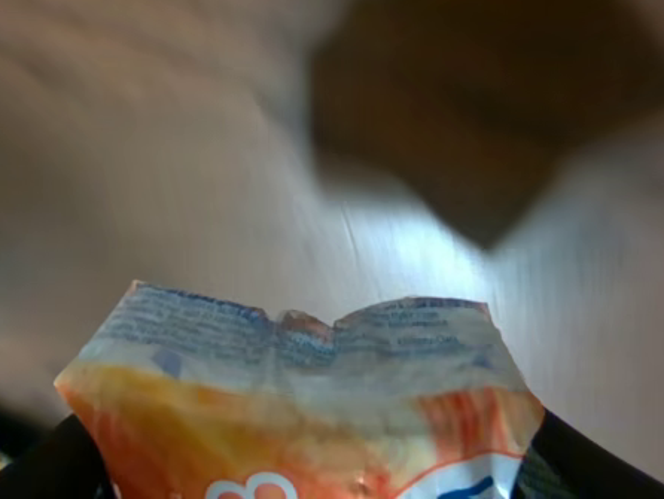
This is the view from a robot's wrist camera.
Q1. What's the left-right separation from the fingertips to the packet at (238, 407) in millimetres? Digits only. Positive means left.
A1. 6

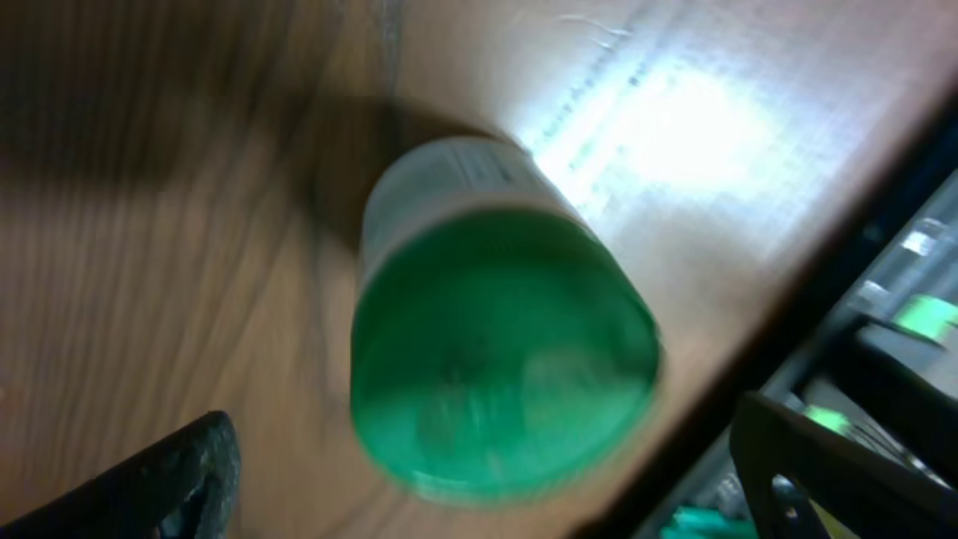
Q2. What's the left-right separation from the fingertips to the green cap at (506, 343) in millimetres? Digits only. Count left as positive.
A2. -6

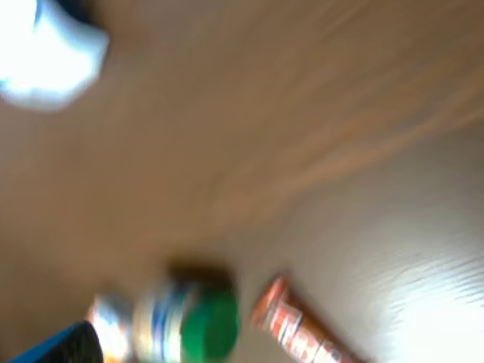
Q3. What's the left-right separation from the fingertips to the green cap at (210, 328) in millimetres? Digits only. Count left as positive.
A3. 89

